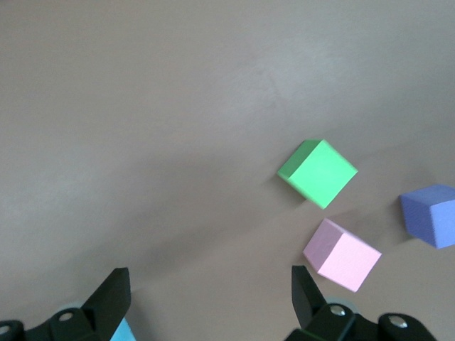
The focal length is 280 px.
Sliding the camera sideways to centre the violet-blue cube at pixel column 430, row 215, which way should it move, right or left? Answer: right
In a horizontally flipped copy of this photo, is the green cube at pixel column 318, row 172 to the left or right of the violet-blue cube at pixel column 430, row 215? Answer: right
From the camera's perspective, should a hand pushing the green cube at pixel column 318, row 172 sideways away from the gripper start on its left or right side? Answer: left
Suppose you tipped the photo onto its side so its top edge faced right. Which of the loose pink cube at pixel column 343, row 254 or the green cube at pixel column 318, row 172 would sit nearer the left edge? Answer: the loose pink cube
